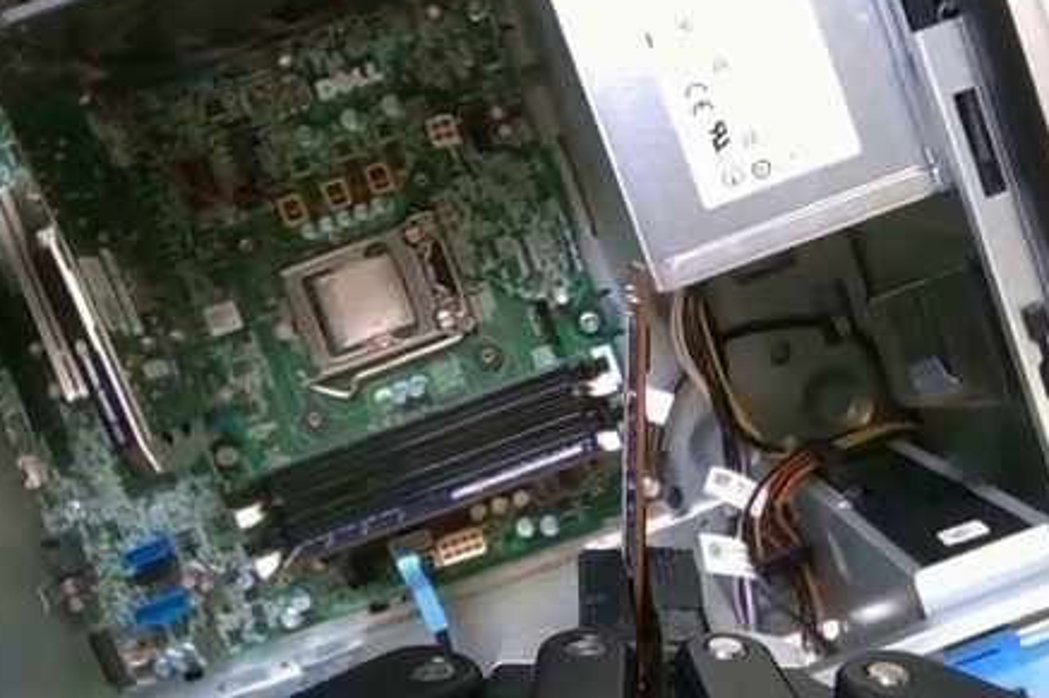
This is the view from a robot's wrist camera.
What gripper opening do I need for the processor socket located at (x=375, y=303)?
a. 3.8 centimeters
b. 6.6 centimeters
b
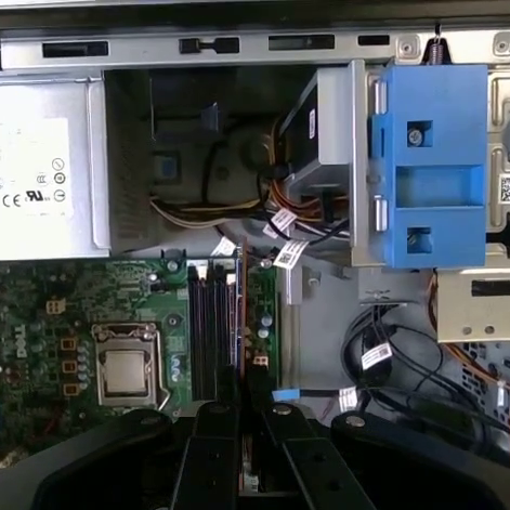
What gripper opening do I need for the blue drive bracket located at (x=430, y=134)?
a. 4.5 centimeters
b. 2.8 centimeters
a
